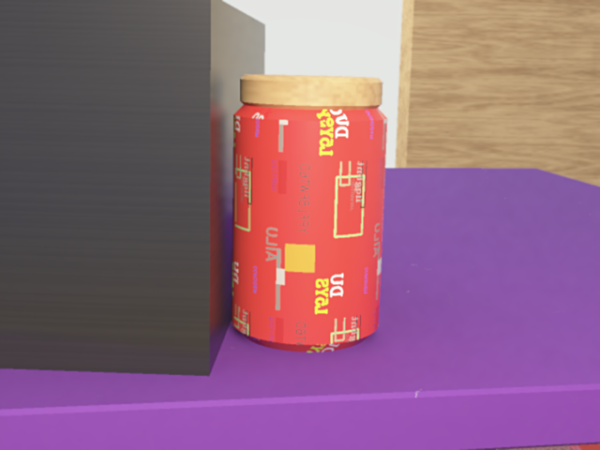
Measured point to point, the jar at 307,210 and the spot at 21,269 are 5.3 inches apart.
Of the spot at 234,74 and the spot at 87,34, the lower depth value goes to the spot at 87,34.
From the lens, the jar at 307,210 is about 16.1 inches away.
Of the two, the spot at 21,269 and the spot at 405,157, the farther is the spot at 405,157.
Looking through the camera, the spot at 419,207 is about 34.3 inches away.
